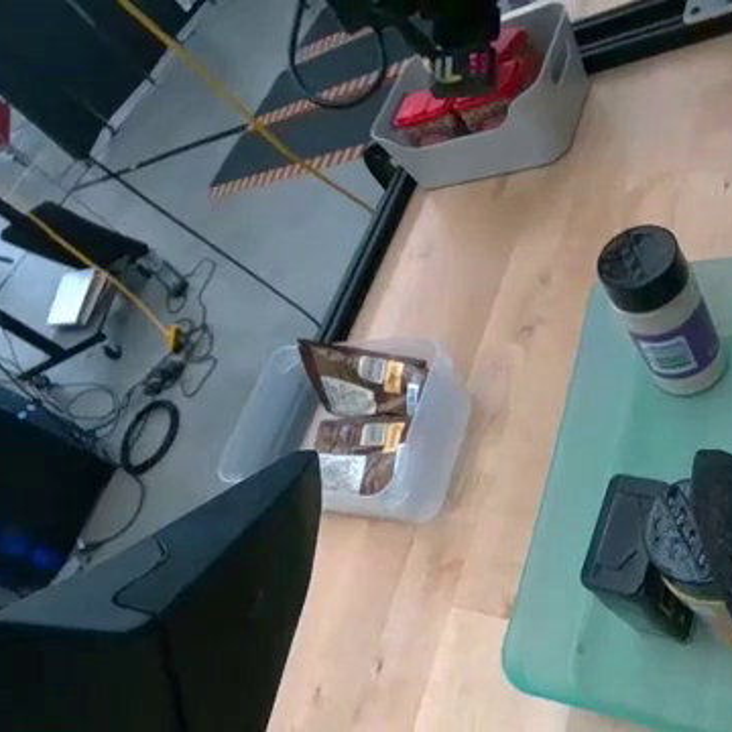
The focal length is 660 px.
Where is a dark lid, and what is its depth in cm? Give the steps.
Position in the image: (641, 261)
Edge pixels: (604, 288), (680, 250)
Apparent size = sqrt((680 - 604)^2 + (288 - 250)^2) = 85 px
True size ≈ 4.3 cm
Distance = focal length * true size / apparent size = 660 * 4.3 / 85 = 33.4 cm
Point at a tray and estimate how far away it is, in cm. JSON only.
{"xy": [676, 688], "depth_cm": 33.2}
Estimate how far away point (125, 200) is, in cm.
411.0
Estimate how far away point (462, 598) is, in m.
0.425
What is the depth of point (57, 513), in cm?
229.4
